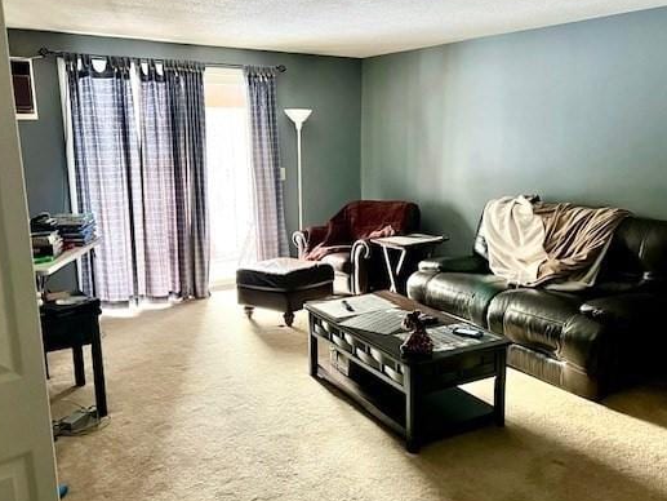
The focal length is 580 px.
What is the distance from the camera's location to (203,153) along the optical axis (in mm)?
5440

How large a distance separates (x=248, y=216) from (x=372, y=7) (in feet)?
9.77

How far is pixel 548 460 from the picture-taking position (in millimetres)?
2677

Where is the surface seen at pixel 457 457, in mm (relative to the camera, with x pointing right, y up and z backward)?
(585, -976, -2718)

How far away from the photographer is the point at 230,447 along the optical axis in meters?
2.89

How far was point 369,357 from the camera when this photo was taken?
121 inches

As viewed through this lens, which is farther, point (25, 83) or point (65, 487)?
point (25, 83)

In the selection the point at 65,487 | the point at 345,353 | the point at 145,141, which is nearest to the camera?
the point at 65,487

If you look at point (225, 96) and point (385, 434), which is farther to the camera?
point (225, 96)

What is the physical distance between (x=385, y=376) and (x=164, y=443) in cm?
115

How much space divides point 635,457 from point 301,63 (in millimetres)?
4751

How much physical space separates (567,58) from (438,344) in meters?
2.76

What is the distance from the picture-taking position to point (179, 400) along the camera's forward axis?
342cm

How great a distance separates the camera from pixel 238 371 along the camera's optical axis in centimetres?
383

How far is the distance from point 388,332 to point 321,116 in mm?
3692

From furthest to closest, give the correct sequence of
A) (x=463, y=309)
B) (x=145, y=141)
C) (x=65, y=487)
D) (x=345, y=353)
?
(x=145, y=141) → (x=463, y=309) → (x=345, y=353) → (x=65, y=487)

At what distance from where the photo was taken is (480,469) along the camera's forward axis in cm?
261

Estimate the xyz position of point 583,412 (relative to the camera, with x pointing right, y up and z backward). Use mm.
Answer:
(1376, -890, -3139)

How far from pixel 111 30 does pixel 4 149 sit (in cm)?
377

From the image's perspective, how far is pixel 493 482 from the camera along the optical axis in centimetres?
251

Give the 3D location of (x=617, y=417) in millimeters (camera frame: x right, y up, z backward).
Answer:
(1536, -904, -3081)

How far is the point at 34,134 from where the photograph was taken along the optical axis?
494cm
